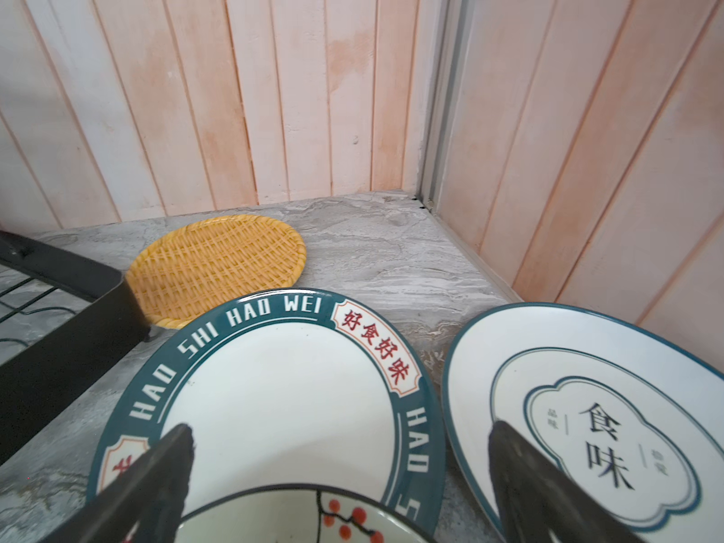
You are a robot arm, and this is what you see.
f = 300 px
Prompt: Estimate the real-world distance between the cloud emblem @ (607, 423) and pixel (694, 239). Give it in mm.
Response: 136mm

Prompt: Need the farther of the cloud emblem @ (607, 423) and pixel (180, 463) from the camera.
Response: The cloud emblem @ (607, 423)

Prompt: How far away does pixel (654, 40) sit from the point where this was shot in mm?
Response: 234mm

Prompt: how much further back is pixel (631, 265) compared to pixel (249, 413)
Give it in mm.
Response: 66mm

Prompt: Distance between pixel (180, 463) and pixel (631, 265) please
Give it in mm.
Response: 338mm

